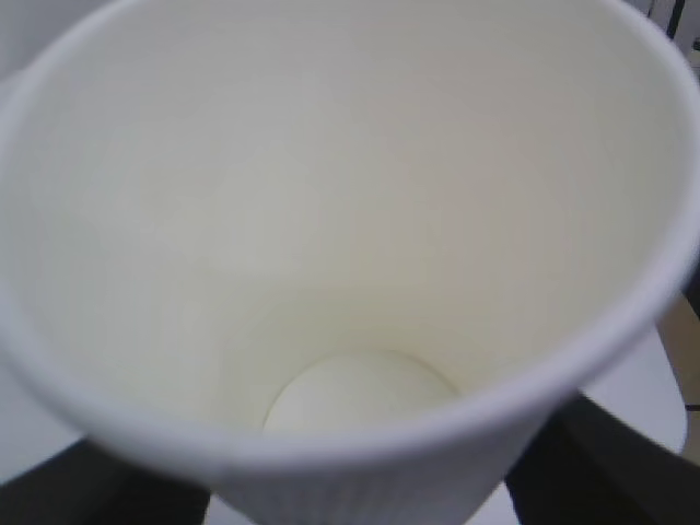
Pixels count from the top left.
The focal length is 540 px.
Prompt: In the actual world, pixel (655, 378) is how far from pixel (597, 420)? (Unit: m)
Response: 0.235 meters

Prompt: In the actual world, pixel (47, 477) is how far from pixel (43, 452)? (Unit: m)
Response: 0.218 meters

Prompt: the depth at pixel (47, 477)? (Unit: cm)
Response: 7.0 centimeters

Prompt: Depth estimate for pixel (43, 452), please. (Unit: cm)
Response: 25.1 centimeters

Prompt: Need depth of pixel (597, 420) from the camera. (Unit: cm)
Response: 8.0 centimeters

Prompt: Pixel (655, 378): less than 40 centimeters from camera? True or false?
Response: true

